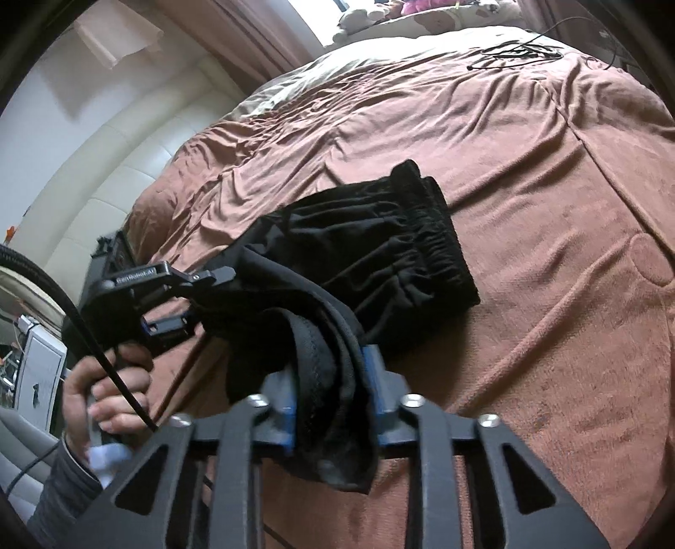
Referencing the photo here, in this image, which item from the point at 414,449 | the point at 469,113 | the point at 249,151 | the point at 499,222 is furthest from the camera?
the point at 249,151

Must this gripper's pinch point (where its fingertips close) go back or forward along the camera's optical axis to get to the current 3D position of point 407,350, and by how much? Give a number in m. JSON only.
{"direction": "forward", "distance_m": 0.046}

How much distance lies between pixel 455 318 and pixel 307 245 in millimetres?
129

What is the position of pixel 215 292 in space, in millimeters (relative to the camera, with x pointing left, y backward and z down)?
(92, -189, 5)

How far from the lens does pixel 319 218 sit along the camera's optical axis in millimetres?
222

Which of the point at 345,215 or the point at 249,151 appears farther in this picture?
the point at 249,151

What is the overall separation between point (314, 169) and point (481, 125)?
288 mm

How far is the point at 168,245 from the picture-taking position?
659 mm

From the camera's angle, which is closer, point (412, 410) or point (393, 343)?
point (412, 410)

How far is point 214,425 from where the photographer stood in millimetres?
71

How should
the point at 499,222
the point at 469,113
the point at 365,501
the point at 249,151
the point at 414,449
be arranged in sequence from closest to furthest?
1. the point at 414,449
2. the point at 365,501
3. the point at 499,222
4. the point at 469,113
5. the point at 249,151

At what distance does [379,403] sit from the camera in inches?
3.11

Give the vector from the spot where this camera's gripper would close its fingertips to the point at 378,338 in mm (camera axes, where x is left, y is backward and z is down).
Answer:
(-27, -33, -3)

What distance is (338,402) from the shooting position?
10.3 centimetres

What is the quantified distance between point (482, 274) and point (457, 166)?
165mm

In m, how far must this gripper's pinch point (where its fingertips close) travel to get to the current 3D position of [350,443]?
0.04

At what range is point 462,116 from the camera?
0.32 meters

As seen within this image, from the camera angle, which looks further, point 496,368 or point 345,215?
point 345,215

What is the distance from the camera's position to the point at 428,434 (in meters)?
0.06

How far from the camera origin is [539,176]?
0.19 meters

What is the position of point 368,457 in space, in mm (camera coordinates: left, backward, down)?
(-15, -91, 72)

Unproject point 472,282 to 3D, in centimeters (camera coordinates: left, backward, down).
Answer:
(-8.6, -14.6, -0.2)

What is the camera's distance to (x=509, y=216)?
0.19 meters

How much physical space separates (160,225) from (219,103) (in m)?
1.05

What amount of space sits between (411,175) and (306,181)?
0.25 m

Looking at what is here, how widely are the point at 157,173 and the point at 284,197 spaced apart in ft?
3.22

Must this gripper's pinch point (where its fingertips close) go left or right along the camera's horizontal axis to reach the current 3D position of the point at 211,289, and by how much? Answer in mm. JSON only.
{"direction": "left", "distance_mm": 96}
